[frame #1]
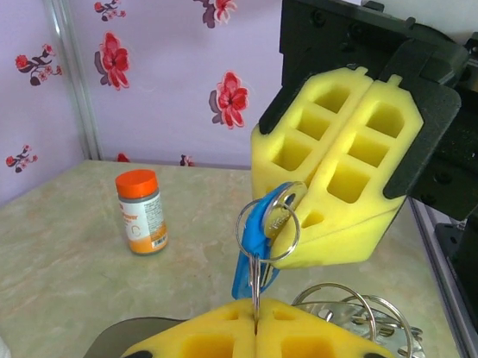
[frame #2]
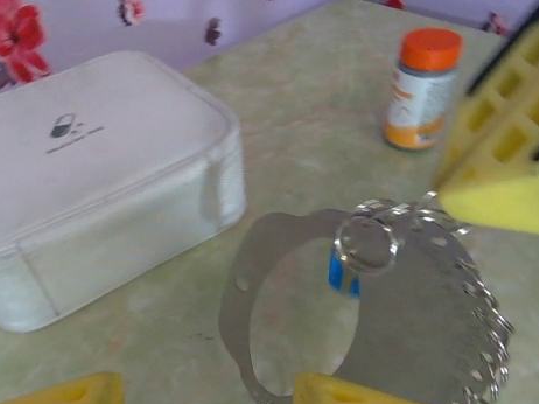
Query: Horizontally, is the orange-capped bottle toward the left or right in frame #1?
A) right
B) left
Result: B
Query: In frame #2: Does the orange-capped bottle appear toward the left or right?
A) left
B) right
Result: B
